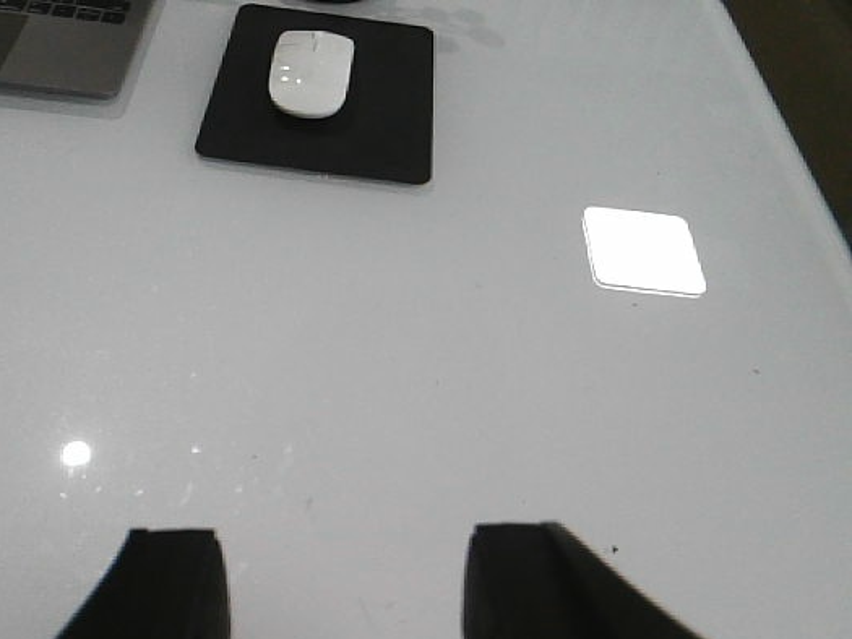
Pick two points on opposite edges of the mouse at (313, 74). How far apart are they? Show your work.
Physical size ≈ 5.5 cm
Edge pixels: (272, 68), (347, 79)
Size in the image = √((347 − 272)² + (79 − 68)²) = 76 px
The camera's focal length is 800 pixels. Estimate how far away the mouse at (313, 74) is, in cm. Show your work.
Distance from the camera = focal length × physical size ÷ size in the image = 800 × 5.5 ÷ 76 = 57.9 cm
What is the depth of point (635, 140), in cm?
60.2
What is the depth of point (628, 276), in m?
0.509
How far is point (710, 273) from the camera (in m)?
0.518
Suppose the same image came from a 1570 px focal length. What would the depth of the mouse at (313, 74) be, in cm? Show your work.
Distance from the camera = focal length × physical size ÷ size in the image = 1570 × 5.5 ÷ 76 = 113.6 cm
